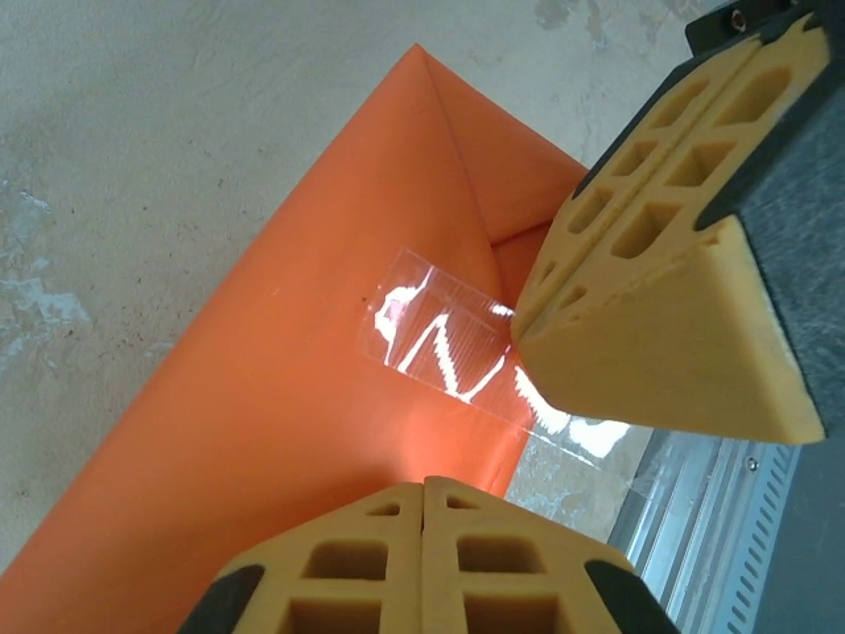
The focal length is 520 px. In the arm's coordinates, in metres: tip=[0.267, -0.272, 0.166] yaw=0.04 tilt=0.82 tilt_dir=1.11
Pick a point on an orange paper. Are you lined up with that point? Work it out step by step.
Orange paper: pixel (266, 423)
Where the gripper would land if it went straight down: (261, 464)
Error right in the image ≈ -0.029 m
Error up in the image ≈ 0.013 m
Image right, in the arm's axes = (cos(yaw), sin(yaw)) = (cos(0.04), sin(0.04)) = (0.999, 0.040)
Image up, in the arm's axes = (-sin(yaw), cos(yaw)) = (-0.040, 0.999)
Move = error right × image right + error up × image up = -0.029 × (0.999, 0.040) + 0.013 × (-0.040, 0.999) = (-0.029, 0.012) m
Target = tip + move = (0.267, -0.272) + (-0.029, 0.012) = (0.238, -0.260) m
Length of the move = √((-0.029)² + 0.012²) = 0.031 m
Lined up (within 0.02 m)? 0.031 ≥ 0.02, so no
